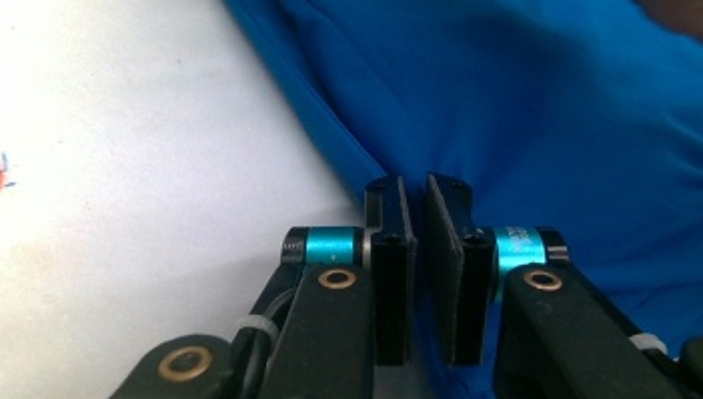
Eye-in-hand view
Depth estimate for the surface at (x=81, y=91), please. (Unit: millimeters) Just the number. 120
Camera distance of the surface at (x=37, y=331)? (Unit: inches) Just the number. 3.5
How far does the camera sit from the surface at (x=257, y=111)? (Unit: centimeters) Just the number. 12.9
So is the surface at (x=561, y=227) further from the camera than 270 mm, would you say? No.
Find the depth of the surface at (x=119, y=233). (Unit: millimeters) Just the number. 103
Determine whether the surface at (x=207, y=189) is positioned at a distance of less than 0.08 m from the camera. No.
